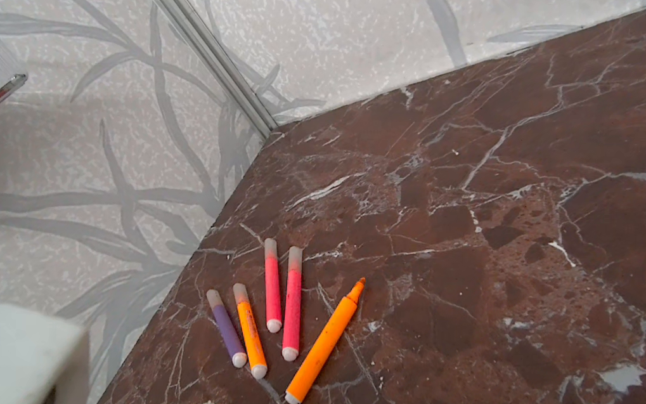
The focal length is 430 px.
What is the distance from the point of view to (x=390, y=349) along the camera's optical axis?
0.352m

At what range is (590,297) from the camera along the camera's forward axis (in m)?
0.298

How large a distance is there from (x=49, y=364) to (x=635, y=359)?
30.0 cm

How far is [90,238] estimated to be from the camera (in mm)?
603

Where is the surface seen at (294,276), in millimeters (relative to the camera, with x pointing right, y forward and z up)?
(-34, 463, -76)

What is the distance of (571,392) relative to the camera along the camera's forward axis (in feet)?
0.878

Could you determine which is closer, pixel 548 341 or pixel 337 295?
pixel 548 341

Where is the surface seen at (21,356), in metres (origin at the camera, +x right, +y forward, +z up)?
(-0.057, 0.076, -0.027)

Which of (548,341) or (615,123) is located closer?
(548,341)

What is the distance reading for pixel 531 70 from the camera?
0.491m

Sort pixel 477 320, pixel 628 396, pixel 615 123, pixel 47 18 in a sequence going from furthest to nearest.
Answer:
pixel 47 18
pixel 615 123
pixel 477 320
pixel 628 396

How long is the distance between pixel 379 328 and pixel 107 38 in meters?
0.583

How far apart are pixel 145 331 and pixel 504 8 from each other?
61.3 centimetres

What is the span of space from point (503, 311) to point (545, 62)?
11.49 inches

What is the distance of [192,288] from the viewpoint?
591 mm

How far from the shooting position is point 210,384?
44.1 centimetres

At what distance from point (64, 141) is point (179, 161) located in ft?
0.603

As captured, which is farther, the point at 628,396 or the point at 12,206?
the point at 12,206

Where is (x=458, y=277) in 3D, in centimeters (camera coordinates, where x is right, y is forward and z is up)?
(10.9, 36.4, -5.8)

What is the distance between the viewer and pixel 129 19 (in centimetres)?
67.2

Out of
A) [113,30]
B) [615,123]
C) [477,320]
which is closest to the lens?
[477,320]

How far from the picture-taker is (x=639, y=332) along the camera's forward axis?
0.271 metres

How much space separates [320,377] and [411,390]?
8.4 cm
